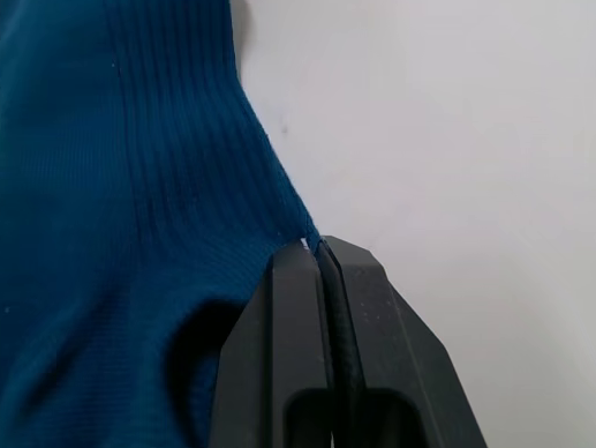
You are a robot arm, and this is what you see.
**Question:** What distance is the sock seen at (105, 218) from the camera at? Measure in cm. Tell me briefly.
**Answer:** In this image, the depth of the sock seen at (105, 218) is roughly 10.4 centimeters.

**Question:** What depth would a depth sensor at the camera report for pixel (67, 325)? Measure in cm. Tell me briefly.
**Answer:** The distance between the lens and pixel (67, 325) is 9.2 centimeters.

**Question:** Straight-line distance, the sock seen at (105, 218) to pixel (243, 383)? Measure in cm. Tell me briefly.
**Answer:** A straight line from the sock seen at (105, 218) to pixel (243, 383) would be 6.3 centimeters long.

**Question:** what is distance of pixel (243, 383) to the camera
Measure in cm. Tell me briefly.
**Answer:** Pixel (243, 383) sits 6.0 centimeters from the camera.

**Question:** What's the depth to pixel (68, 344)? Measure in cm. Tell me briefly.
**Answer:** Along the camera's viewing axis, pixel (68, 344) is 8.9 centimeters out.

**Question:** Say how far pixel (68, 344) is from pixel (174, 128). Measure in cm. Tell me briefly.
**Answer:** Between pixel (68, 344) and pixel (174, 128), the distance is 5.7 centimeters.

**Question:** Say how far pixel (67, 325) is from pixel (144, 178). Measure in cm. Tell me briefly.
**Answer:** From pixel (67, 325) to pixel (144, 178) it is 3.8 centimeters.

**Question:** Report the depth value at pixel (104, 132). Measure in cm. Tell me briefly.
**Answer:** Pixel (104, 132) lies at roughly 11.6 centimeters from the camera.

